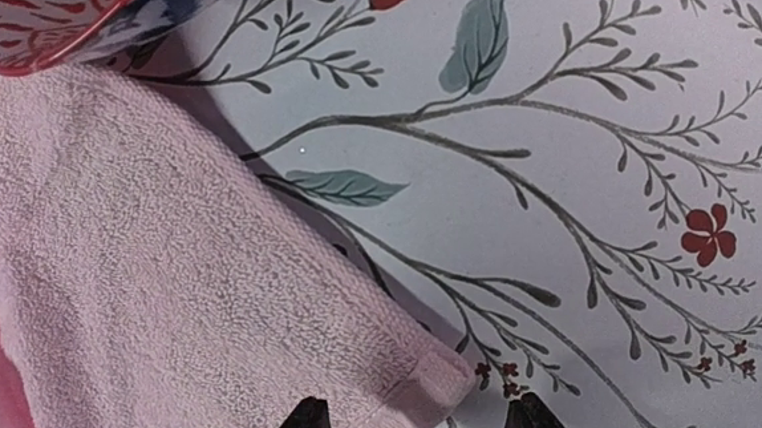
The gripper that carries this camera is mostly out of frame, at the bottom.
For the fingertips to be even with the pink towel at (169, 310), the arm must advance 1.2 in.
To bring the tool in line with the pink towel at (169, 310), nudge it left.
